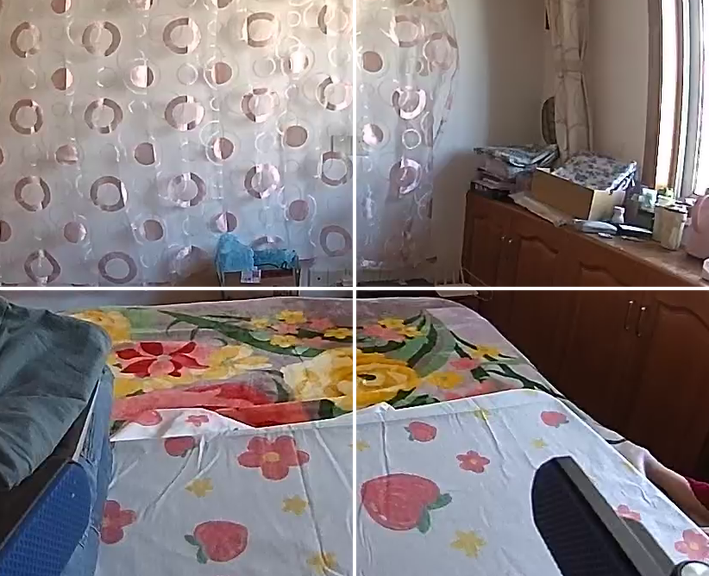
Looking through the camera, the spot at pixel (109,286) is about 203 centimeters away.
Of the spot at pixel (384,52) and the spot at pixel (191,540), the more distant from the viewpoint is the spot at pixel (384,52).
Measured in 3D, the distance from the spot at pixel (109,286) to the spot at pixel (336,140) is 109 centimeters.
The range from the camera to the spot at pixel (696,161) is 172 centimeters.
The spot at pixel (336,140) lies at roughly 213 centimeters from the camera.
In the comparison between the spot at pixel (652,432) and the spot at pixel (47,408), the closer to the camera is the spot at pixel (47,408).
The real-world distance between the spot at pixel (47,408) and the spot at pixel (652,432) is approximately 162 centimeters.
